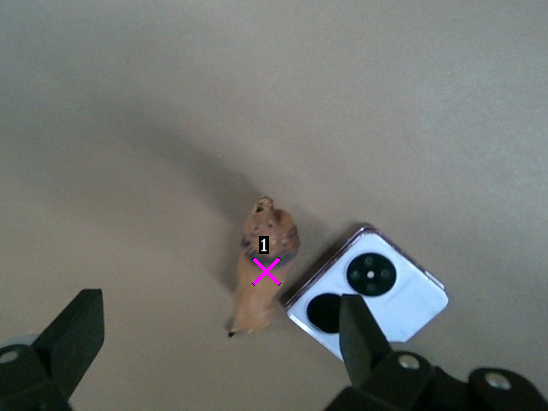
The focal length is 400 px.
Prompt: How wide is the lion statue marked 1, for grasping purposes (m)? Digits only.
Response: 0.031

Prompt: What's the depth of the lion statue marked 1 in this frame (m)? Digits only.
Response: 0.224

